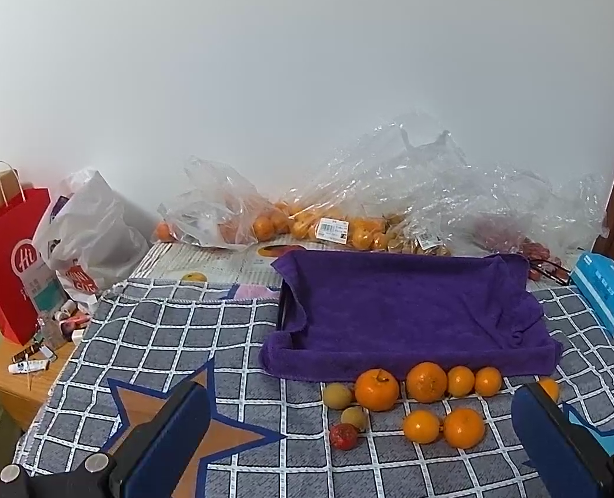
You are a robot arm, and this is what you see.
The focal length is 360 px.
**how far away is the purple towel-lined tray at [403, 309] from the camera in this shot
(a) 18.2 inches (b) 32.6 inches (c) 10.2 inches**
a

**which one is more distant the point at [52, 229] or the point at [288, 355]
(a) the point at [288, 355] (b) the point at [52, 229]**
b

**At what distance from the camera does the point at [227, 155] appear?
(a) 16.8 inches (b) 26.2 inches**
b

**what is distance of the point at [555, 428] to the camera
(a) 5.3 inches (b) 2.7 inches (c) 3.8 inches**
b

